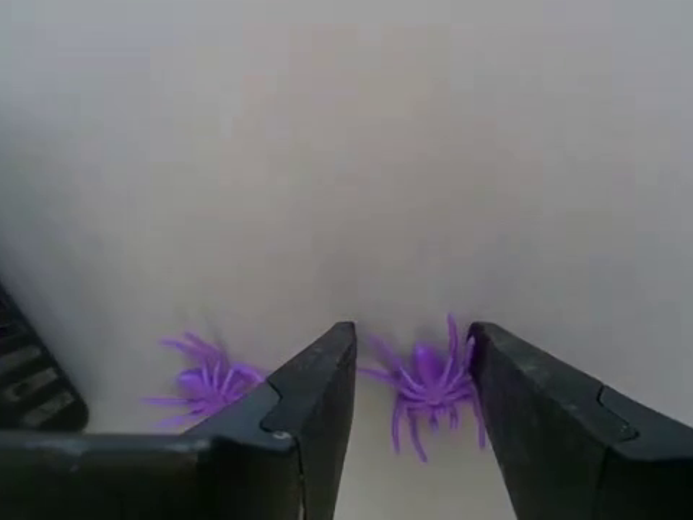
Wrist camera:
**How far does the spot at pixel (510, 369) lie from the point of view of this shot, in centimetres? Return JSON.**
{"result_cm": 8.0}

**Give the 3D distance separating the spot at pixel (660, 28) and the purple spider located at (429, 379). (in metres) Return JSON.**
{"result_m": 0.086}

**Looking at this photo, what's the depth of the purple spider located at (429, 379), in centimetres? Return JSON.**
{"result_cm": 11.0}

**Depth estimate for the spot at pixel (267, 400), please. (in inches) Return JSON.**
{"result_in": 2.7}

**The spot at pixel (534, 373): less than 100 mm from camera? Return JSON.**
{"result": true}

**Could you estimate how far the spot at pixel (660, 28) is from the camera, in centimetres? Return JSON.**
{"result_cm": 8.7}

